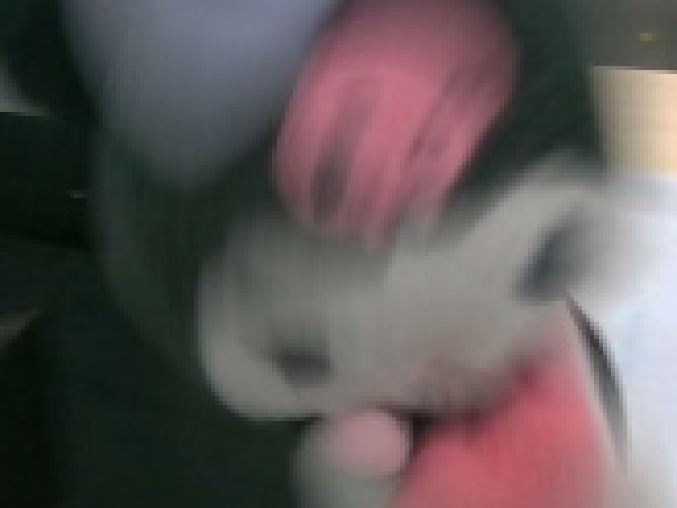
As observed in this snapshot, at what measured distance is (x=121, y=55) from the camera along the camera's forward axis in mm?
113

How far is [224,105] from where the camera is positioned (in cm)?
11.1

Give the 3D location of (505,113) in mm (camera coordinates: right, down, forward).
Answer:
(20, -16, 108)

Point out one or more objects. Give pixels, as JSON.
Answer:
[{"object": "plush toy", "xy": [369, 241]}]

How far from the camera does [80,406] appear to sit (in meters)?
0.229

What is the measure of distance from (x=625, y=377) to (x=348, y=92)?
0.442 ft

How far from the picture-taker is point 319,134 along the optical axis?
4.29 inches

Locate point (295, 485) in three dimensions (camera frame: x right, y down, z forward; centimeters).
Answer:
(-1.0, 5.3, 20.4)

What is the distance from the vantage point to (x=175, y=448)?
0.216 metres

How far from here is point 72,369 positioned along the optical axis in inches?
9.35

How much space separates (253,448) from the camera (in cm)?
21.2

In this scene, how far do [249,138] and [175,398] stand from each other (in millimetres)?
129

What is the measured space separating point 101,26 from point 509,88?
0.166 feet

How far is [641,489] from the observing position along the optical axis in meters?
0.194
